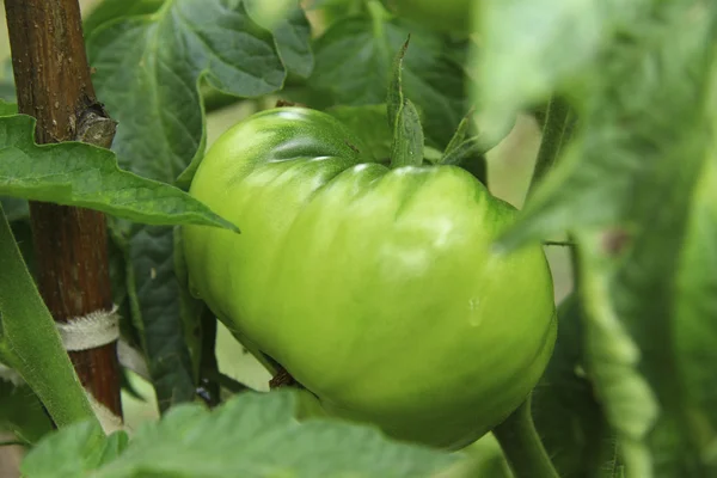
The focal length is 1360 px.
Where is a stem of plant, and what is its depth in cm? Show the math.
Pixel: (551, 139)
Edge pixels: (529, 196), (564, 100)
Size in the image = sqrt((564 - 529)**2 + (196 - 100)**2) = 102 px
Physical size ~ 2.7 cm
Depth = focal length * physical size / size in the image = 1360 * 2.7 / 102 = 36.0 cm
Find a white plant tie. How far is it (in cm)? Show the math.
Pixel: (90, 330)
Edge pixels: (61, 337), (118, 322)
Size in the image = sqrt((118 - 61)**2 + (337 - 322)**2) = 59 px
Physical size ~ 1.7 cm
Depth = focal length * physical size / size in the image = 1360 * 1.7 / 59 = 39.2 cm
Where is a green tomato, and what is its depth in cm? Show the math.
Pixel: (371, 280)
Edge pixels: (202, 161), (532, 387)
Size in the image = sqrt((532 - 202)**2 + (387 - 161)**2) = 400 px
Physical size ~ 9.5 cm
Depth = focal length * physical size / size in the image = 1360 * 9.5 / 400 = 32.3 cm
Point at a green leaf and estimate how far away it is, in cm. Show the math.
Pixel: (614, 363)
Edge pixels: (583, 237), (643, 476)
Size in the image = sqrt((643 - 583)**2 + (476 - 237)**2) = 246 px
Physical size ~ 4.7 cm
Depth = focal length * physical size / size in the image = 1360 * 4.7 / 246 = 26.0 cm
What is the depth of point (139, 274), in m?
0.41
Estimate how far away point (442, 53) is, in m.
0.45
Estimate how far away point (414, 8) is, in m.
0.45
